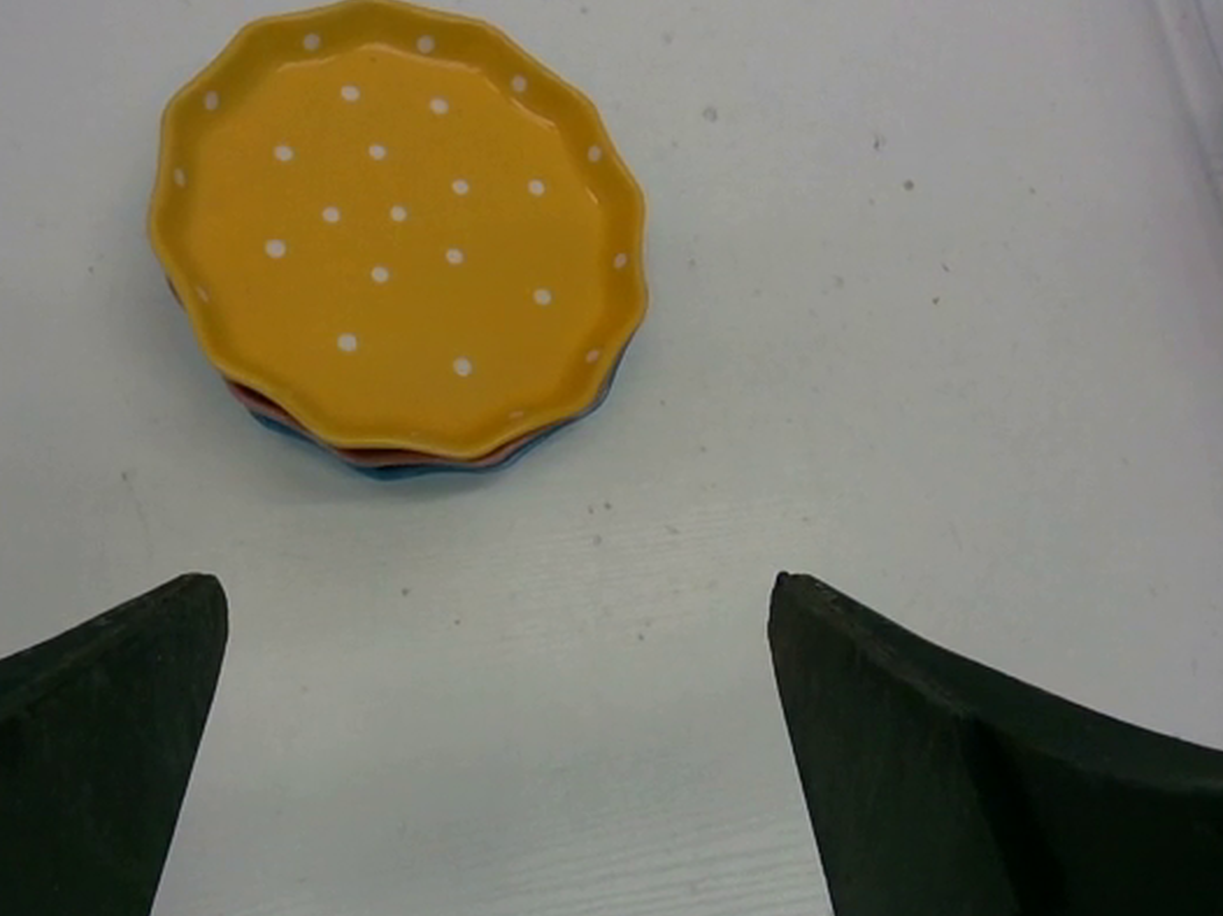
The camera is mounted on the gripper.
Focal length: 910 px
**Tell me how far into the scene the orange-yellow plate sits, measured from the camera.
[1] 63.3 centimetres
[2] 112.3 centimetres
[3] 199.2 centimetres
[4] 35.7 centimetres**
[4]

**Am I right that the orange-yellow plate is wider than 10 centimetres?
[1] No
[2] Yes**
[2]

